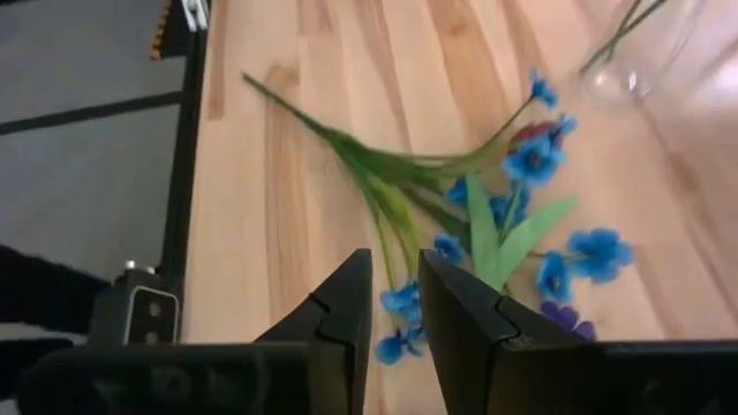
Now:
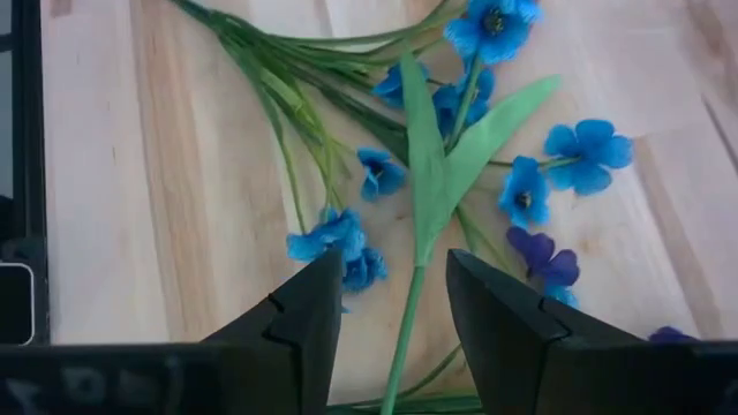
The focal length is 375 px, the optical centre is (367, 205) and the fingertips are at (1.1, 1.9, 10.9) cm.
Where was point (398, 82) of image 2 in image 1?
[464, 191]
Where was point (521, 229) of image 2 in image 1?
[552, 304]
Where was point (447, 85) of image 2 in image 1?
[499, 197]
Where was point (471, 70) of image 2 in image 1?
[515, 188]
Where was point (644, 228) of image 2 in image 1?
[644, 312]
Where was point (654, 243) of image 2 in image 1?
[652, 323]
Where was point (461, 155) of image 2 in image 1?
[509, 246]
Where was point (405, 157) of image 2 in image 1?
[468, 244]
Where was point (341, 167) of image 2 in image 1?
[419, 246]
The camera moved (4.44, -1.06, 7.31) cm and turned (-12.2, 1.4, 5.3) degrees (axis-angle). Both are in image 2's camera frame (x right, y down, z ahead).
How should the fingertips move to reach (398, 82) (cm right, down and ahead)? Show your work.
In image 1: (464, 191)
Lens distortion: small
Without the rotation = (464, 191) rotated by (12.2, -1.4, -5.3) degrees = (452, 101)
Disparity in x = 452 - 398 = 54 px
Pixels from centre = 452 - 367 = 85 px
Depth = (focal length * move right - pixels from centre * move ahead) / disparity = (375 * 4.44 - 85 * 7.31) / 54 = (1665 - 621.35) / 54 = 1043.65 / 54 = 19.3 cm
Right of the camera = (x - centre x) * depth / focal length = (398 - 367) * 19.3 / 375 = 1.6 cm
Down from the camera = (y - centre y) * depth / focal length = (82 - 205) * 19.3 / 375 = -6.3 cm
From the fingertips = (right, down, depth) - fingertips = (1.6, -6.3, 19.3) - (1.1, 1.9, 10.9) = (0.5, -8.2, 8.4) cm
Would the fingertips close on that exact spot? no
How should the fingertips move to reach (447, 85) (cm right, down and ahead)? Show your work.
In image 1: (499, 197)
Lens distortion: small
Without the rotation = (499, 197) rotated by (12.2, -1.4, -5.3) degrees = (488, 104)
Disparity in x = 488 - 447 = 41 px
Pixels from centre = 488 - 367 = 121 px
Depth = (focal length * move right - pixels from centre * move ahead) / disparity = (375 * 4.44 - 121 * 7.31) / 41 = (1665 - 884.51) / 41 = 780.49 / 41 = 19.0 cm
Right of the camera = (x - centre x) * depth / focal length = (447 - 367) * 19.0 / 375 = 4.1 cm
Down from the camera = (y - centre y) * depth / focal length = (85 - 205) * 19.0 / 375 = -6.1 cm
From the fingertips = (right, down, depth) - fingertips = (4.1, -6.1, 19.0) - (1.1, 1.9, 10.9) = (3.0, -8.0, 8.1) cm
Would the fingertips close on that exact spot? no
